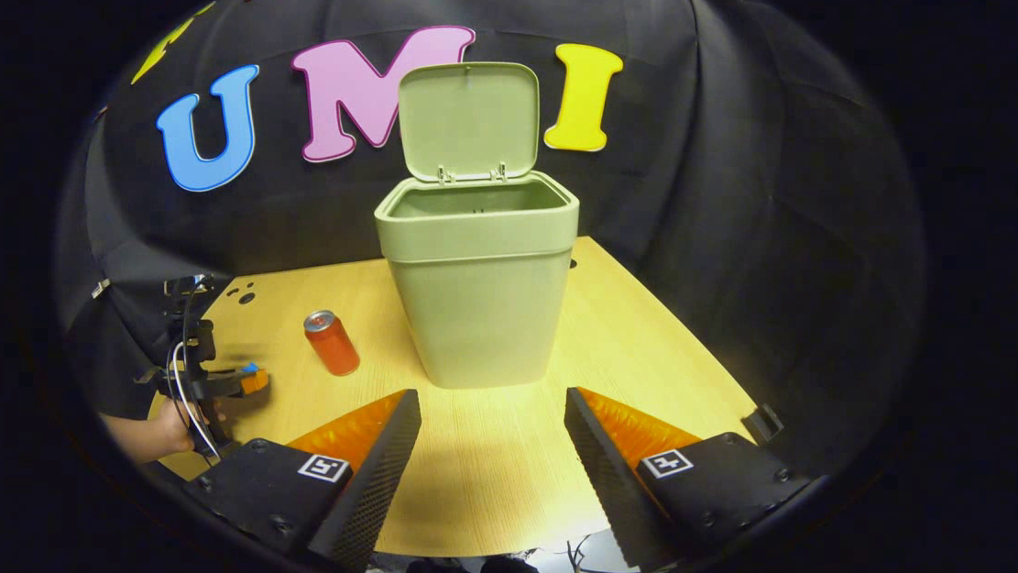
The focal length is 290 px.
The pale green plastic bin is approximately 0.184 meters in width.
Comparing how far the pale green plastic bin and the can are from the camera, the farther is the can.
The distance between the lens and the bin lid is 0.341 meters.
